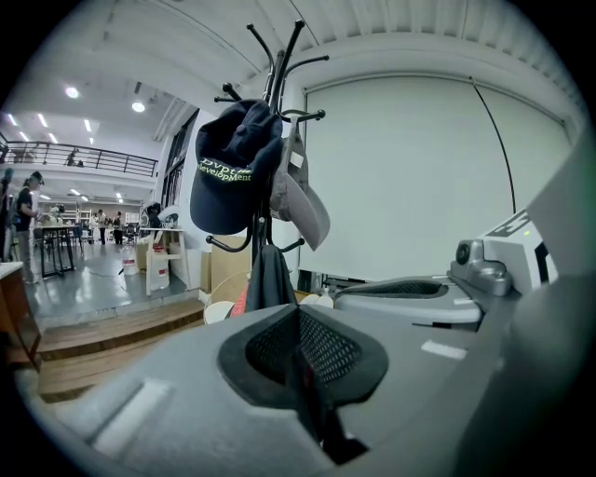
In this picture, how far from the camera is pixel (350, 186)?
(A) 213.9 cm (B) 466.0 cm (C) 98.1 cm (D) 45.0 cm
C
Answer this for the image: pixel (408, 171) closer to the camera than pixel (253, 232)?
(A) No (B) Yes
A
Which is closest to the camera between pixel (309, 121) and pixel (423, 183)?
(A) pixel (309, 121) (B) pixel (423, 183)
B
Is the separation between pixel (182, 165) and the camera under 200 cm?
(A) No (B) Yes
A
Tell me the distance between pixel (408, 171) and pixel (309, 121).
(A) 99.2 cm (B) 211.5 cm
A
i need the depth for pixel (171, 179)
(A) 564.5 cm (B) 341.8 cm (C) 1539.1 cm (D) 932.1 cm
B
